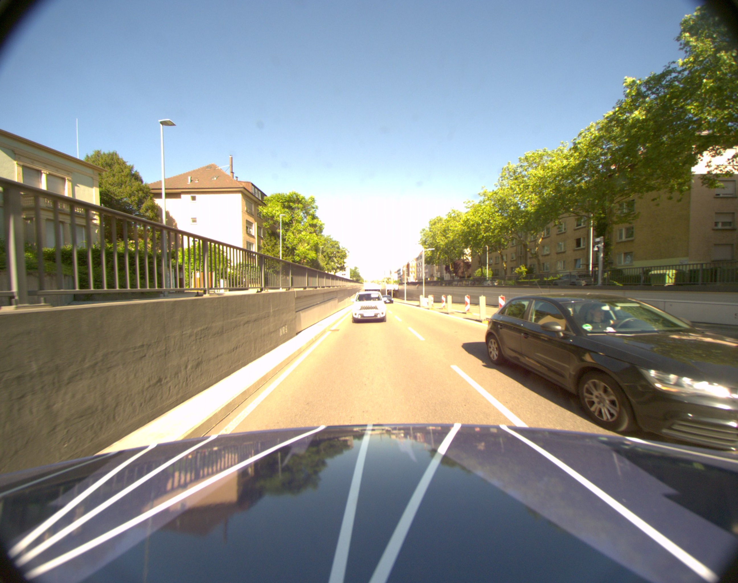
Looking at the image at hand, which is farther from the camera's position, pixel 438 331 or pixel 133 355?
pixel 438 331

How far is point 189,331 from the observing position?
356 centimetres

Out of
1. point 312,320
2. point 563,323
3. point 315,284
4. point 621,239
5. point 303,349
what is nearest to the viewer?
point 563,323

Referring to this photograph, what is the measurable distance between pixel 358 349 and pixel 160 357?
528cm

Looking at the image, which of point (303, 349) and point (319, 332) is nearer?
point (303, 349)

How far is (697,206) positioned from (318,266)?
49616mm

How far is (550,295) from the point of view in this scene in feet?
67.5

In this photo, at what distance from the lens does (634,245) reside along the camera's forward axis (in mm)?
27338

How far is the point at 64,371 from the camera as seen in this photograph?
83.0 inches

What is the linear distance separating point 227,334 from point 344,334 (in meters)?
6.40

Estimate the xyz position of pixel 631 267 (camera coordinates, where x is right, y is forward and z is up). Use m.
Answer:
(27.99, 27.79, 2.85)

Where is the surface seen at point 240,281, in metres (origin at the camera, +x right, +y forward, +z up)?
(-2.87, 5.72, 0.29)

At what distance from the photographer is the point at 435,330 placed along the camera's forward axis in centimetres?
1091

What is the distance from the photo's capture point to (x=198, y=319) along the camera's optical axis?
3770mm

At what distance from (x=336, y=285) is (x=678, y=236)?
1224 inches

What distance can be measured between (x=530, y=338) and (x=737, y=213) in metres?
35.6

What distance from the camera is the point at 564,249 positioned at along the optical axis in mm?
37538

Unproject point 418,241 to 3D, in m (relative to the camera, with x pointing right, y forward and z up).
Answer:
(13.63, 72.80, 14.81)

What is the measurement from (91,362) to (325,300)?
12.7 metres

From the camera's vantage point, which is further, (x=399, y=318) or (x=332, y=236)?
(x=332, y=236)

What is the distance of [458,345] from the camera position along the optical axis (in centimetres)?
789

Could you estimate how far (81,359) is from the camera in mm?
2234

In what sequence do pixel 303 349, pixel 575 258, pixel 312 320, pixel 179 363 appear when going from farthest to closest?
pixel 575 258 → pixel 312 320 → pixel 303 349 → pixel 179 363
